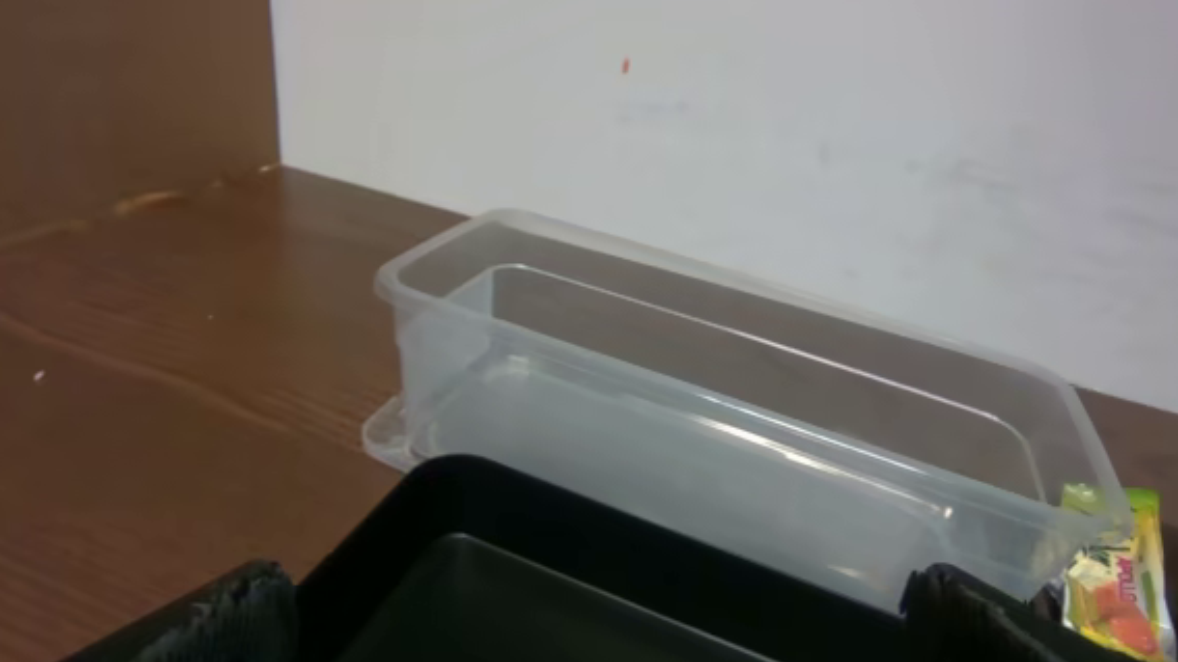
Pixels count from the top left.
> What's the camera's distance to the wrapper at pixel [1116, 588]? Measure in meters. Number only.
0.333
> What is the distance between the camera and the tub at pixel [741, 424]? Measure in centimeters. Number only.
26.2
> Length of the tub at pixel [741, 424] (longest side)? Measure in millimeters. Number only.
288
